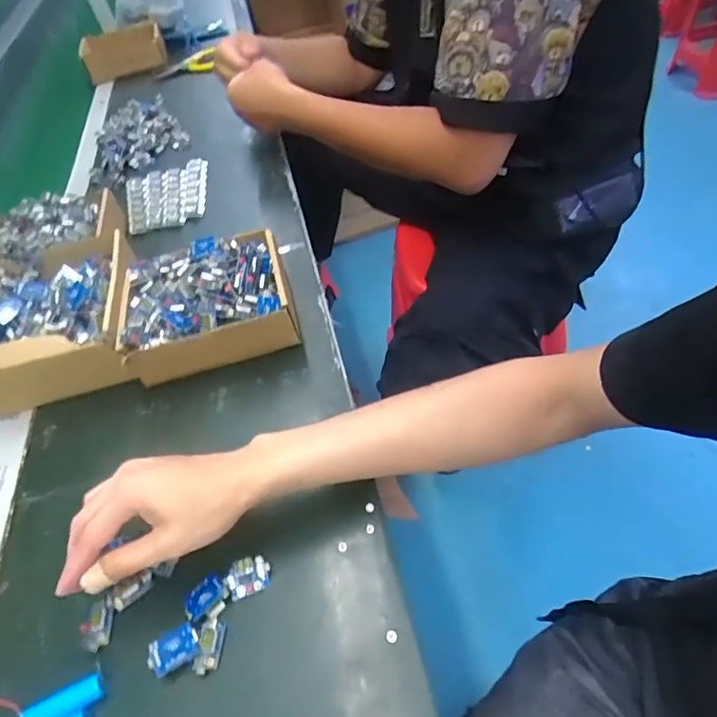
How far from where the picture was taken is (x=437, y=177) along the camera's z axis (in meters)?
0.723

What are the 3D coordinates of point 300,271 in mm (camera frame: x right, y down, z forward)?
(-65, -98, 616)

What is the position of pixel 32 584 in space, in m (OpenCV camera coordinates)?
(-0.245, 0.170, 0.407)

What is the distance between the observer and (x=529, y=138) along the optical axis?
68.0cm

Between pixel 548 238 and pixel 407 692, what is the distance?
24.48 inches

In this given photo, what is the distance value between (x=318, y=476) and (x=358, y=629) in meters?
0.104

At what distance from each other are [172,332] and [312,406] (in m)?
0.146

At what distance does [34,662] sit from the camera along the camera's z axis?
0.371 metres

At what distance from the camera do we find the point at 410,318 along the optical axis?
0.774 meters

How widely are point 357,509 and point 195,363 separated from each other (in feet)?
0.721

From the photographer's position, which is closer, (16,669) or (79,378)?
(16,669)

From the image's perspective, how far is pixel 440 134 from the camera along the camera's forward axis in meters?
0.668

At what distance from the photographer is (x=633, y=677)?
450 millimetres

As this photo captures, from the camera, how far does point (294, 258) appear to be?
2.088ft

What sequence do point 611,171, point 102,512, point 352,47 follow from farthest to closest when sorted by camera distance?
point 352,47
point 611,171
point 102,512

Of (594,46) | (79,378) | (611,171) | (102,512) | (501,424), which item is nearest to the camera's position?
(102,512)

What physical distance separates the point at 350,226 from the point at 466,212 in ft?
3.710

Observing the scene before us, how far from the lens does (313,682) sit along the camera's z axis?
349 millimetres

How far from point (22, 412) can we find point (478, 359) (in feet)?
1.653

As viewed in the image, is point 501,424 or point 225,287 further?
point 225,287

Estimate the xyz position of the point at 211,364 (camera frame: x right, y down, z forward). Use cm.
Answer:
(-14.4, 0.6, 53.4)

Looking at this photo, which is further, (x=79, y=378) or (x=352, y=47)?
(x=352, y=47)

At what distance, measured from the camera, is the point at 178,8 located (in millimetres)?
1199
